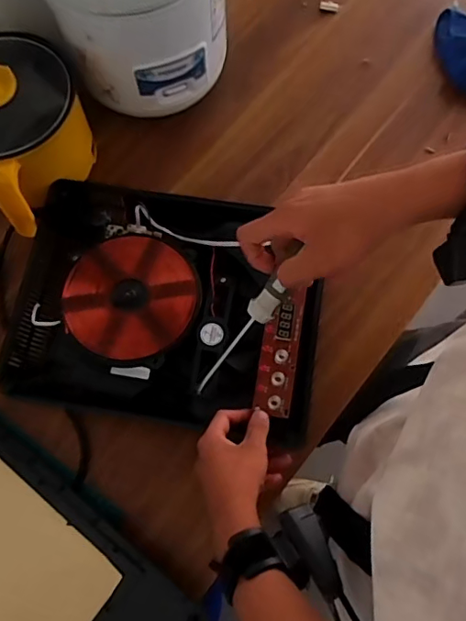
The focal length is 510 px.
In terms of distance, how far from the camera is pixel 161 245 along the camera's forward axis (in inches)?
23.83

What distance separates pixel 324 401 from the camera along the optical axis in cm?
57.9

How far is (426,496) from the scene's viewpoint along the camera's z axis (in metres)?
0.30

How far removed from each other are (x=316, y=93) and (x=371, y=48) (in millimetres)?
112

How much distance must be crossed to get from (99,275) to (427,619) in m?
0.47

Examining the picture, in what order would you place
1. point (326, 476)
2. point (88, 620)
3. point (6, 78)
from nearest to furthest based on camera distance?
point (88, 620), point (6, 78), point (326, 476)

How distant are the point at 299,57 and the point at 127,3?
0.980 ft

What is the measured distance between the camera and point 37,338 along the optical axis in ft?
2.00

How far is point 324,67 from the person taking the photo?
2.463 ft

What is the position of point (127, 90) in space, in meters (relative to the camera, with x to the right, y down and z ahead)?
(-0.135, -0.279, 0.662)

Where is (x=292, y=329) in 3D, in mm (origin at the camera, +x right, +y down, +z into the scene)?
(65, 22, 567)

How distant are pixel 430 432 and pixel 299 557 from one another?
16.4 cm

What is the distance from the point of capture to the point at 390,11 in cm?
78.7

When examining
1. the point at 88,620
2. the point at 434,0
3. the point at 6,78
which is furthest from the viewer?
the point at 434,0

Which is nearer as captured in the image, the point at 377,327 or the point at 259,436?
the point at 259,436

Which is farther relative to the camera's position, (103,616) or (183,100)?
(183,100)

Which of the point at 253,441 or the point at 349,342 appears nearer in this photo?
the point at 253,441

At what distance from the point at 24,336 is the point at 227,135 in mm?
379

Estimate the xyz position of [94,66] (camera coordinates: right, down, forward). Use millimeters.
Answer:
(-171, -299, 640)

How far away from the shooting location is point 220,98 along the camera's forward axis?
2.383 ft

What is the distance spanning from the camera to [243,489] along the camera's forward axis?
1.478 ft

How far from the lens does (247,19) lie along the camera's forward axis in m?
0.87

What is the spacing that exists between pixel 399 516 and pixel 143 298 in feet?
1.22
